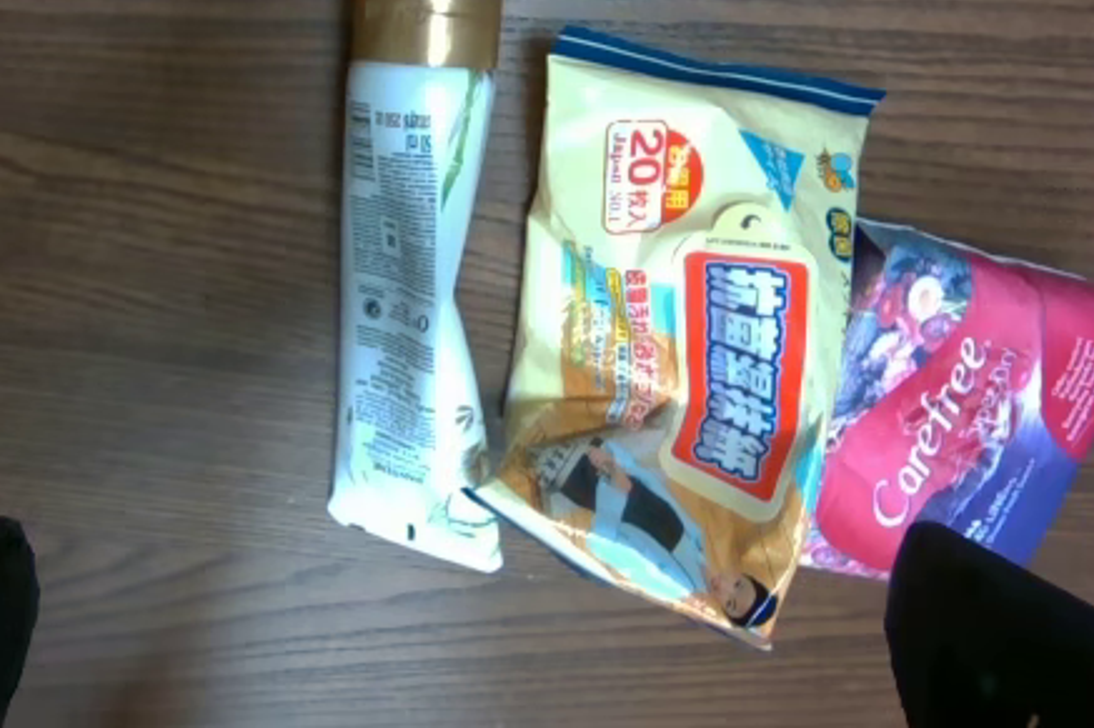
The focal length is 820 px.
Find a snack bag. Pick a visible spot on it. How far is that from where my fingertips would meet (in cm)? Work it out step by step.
Where the fingertips would meet: at (440, 567), depth: about 9.5 cm
Snack bag: at (687, 256), depth: about 28.2 cm
Ahead = object depth - fingertip depth = 28.2 - 9.5 = 18.7 cm
Right of the fingertips: about 8.4 cm
Down from the fingertips: about -4.2 cm
Distance = sqrt(ahead^2 + right^2 + down^2) = sqrt(18.7^2 + 8.4^2 + (-4.2)^2) = 20.9 cm
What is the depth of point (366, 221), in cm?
27.6
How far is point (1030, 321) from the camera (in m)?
0.284
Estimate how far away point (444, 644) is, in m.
0.366
